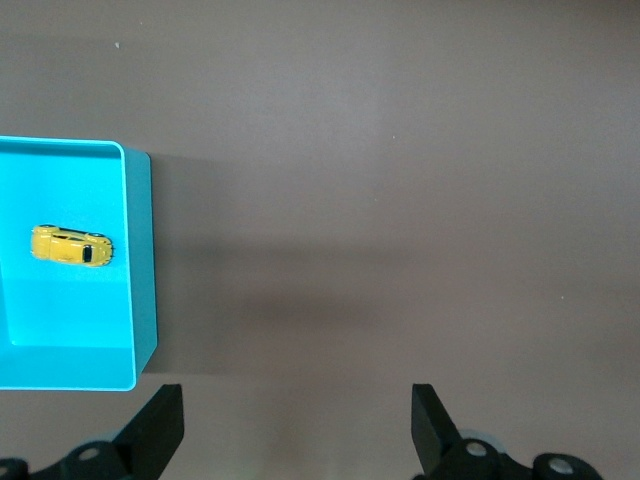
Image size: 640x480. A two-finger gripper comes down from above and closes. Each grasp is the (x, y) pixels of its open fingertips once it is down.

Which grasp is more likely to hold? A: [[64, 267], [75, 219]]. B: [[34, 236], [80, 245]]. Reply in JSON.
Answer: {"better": "A", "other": "finger_hits_object"}

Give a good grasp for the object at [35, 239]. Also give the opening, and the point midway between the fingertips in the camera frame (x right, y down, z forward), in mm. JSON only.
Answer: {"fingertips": [[66, 267], [73, 218]], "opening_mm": 74, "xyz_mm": [-361, -1, 549]}

